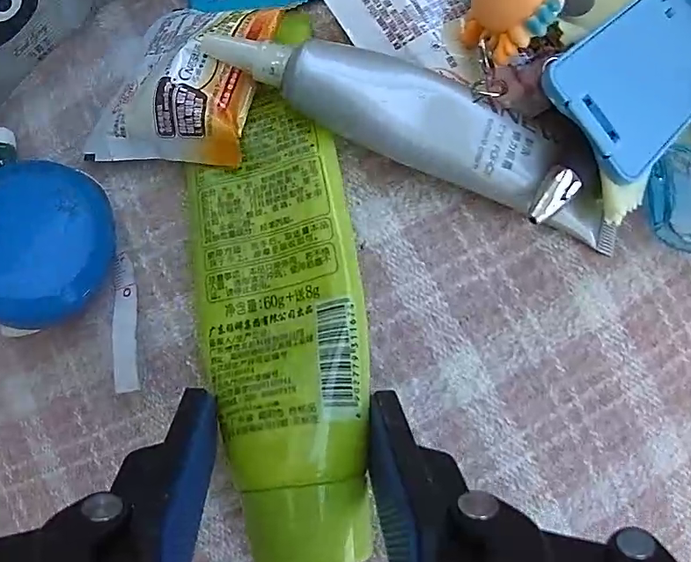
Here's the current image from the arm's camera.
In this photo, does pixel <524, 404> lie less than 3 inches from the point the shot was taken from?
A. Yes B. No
B
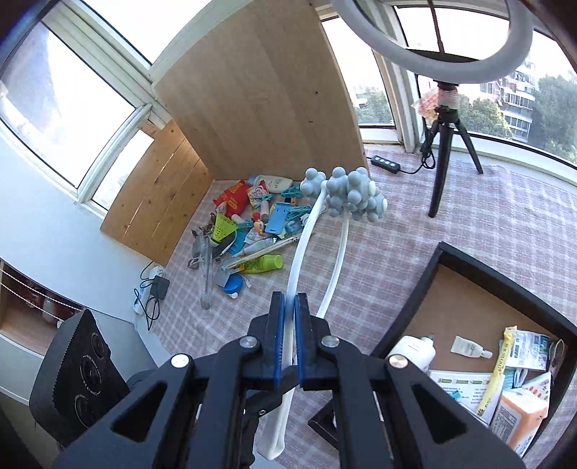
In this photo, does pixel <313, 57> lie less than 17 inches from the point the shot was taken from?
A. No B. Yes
B
